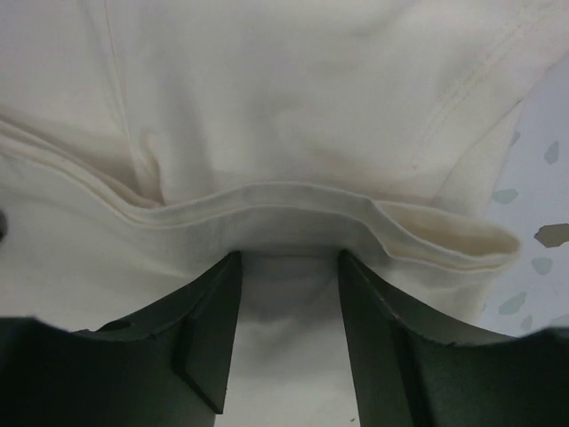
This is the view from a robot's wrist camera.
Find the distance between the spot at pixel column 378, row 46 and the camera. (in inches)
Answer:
4.8 inches
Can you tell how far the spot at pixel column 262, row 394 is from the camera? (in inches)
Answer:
6.9 inches
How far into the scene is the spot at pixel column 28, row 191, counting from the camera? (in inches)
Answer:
5.3 inches
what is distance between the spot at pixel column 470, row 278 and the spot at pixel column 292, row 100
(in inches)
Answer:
3.7 inches
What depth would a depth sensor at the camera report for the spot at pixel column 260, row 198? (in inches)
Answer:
5.1 inches
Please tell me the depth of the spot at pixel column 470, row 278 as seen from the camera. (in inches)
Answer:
5.2 inches
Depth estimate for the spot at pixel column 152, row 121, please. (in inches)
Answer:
4.8 inches
